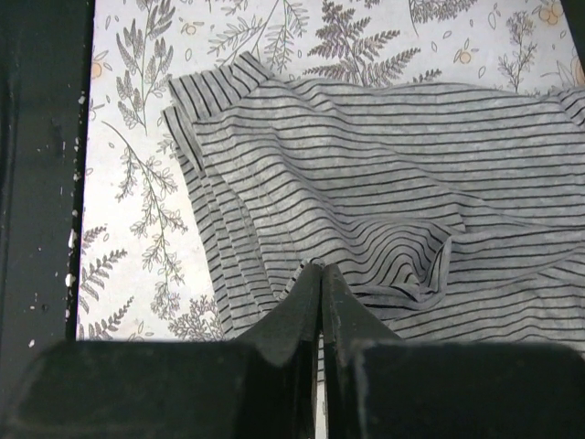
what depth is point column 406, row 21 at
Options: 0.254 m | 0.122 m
0.254 m
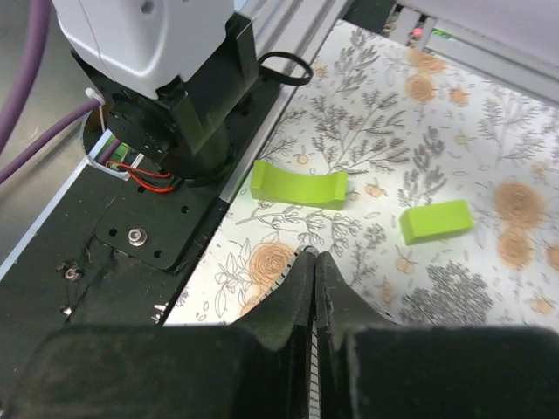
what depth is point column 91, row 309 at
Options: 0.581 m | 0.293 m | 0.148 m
0.293 m
